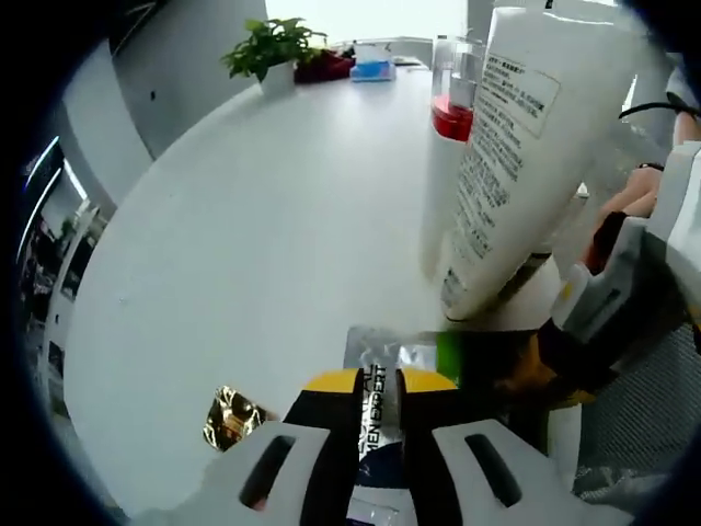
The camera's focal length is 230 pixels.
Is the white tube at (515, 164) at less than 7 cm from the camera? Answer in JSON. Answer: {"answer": true}
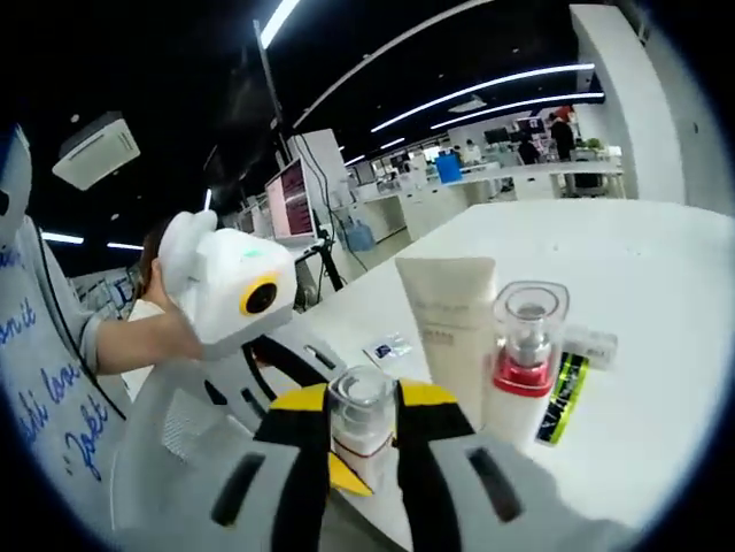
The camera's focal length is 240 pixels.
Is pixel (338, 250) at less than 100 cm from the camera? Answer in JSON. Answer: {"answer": false}
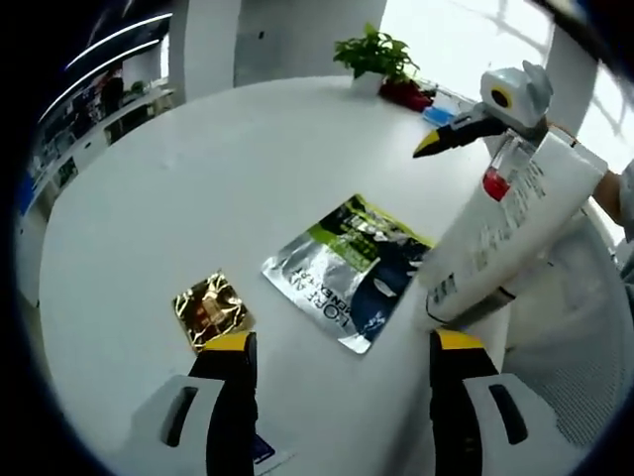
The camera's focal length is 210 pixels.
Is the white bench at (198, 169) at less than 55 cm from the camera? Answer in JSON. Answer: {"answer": true}
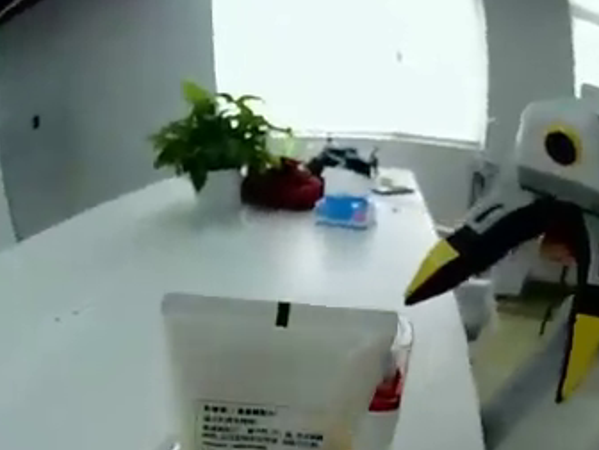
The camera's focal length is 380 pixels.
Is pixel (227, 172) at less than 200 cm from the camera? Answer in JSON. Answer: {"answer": true}
